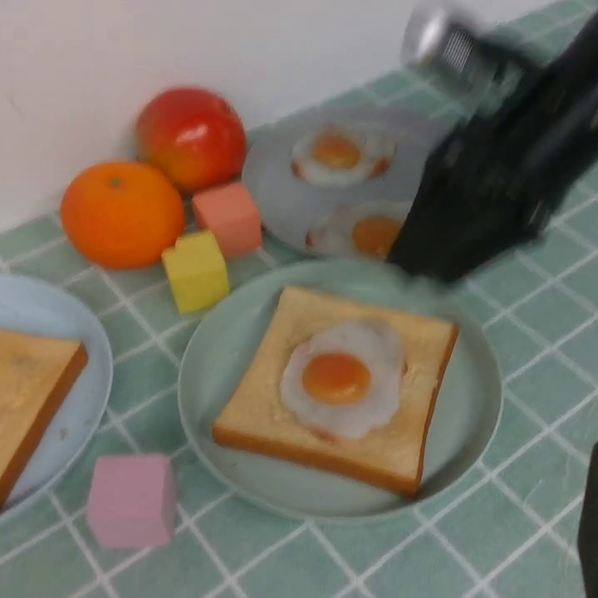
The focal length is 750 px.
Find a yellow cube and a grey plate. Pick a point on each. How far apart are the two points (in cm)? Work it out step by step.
Yellow cube: pixel (197, 268), depth: about 47.0 cm
Grey plate: pixel (300, 204), depth: about 56.5 cm
Offset across the image: about 7.9 cm
Depth offset = 56.5 - 47.0 = 9.5 cm
Straight-line distance = sqrt(offset across the image^2 + depth offset^2) = sqrt(7.9^2 + 9.5^2) = 12.4 cm
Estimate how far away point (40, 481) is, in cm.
39.7
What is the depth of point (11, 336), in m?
0.44
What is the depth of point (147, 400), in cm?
44.0
